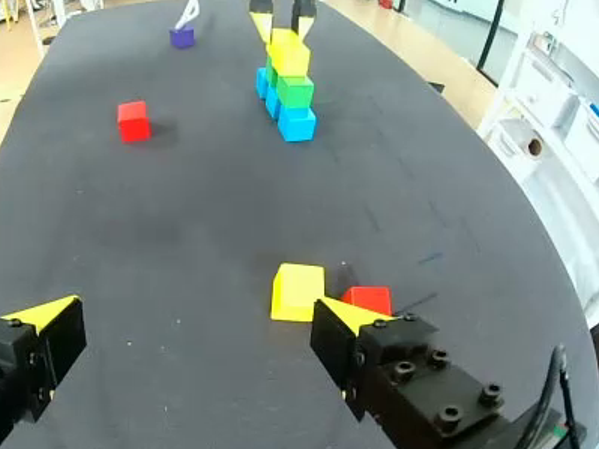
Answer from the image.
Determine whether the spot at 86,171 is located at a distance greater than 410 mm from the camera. No
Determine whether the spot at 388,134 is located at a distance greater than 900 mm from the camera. No
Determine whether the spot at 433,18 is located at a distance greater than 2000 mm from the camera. Yes
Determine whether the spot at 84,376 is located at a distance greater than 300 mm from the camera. No
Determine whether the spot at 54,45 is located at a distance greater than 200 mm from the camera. Yes
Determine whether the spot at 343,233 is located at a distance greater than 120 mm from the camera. Yes
